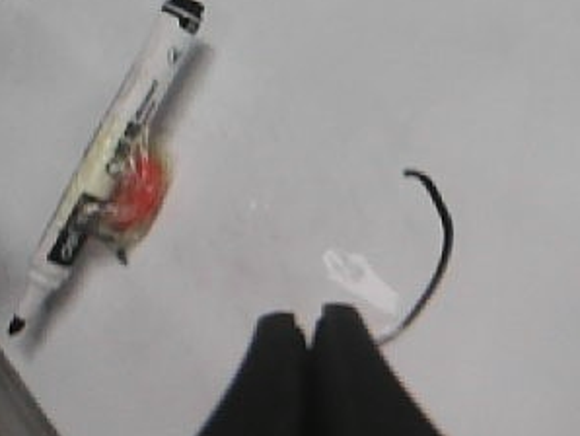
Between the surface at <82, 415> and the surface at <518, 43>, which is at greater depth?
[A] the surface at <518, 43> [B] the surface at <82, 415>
[B]
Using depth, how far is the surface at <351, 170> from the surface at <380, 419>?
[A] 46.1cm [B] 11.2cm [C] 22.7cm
[C]
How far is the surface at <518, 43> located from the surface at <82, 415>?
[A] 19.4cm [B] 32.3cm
[A]
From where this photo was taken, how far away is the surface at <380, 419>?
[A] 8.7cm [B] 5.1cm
[A]
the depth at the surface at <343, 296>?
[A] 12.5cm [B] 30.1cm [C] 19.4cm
[B]
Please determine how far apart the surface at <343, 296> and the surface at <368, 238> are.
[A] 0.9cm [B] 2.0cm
[B]
